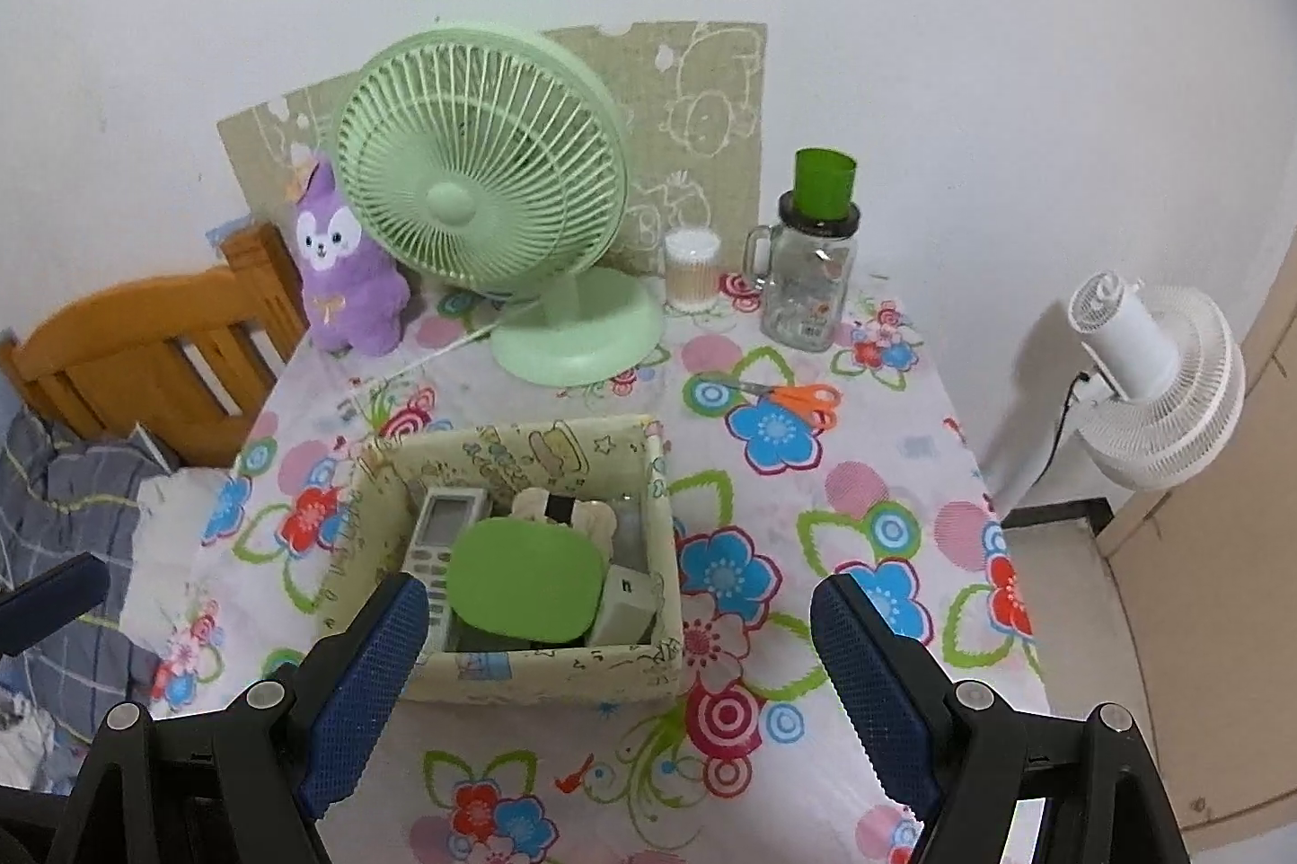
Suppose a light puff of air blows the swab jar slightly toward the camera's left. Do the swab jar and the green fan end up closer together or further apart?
Closer together
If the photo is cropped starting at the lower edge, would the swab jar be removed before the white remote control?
No
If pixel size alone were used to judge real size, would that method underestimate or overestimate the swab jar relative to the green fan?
Underestimate
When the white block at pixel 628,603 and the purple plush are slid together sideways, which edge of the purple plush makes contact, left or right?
Right
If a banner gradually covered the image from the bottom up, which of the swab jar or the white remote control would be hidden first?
The white remote control
